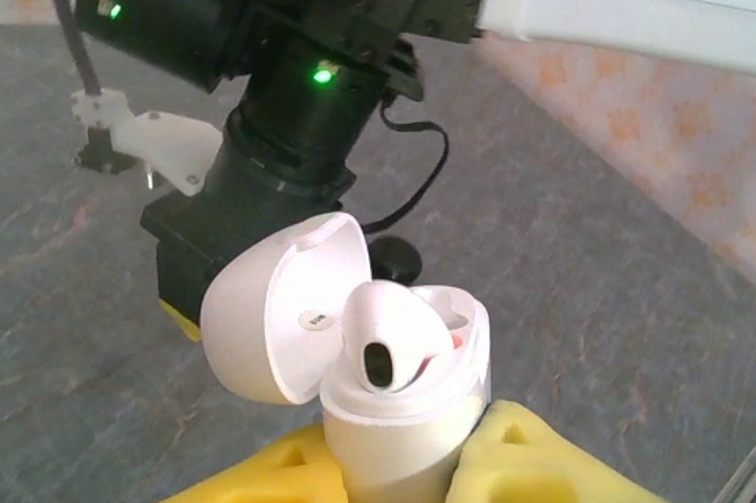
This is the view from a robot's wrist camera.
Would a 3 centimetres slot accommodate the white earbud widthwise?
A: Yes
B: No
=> A
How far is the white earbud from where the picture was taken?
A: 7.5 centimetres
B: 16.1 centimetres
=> A
